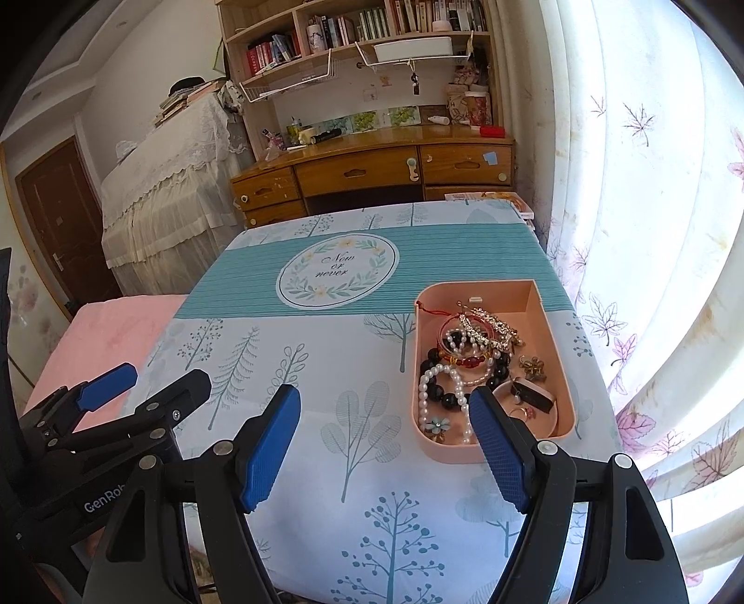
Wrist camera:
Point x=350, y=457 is zero inches above the table.
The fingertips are five inches off the table.
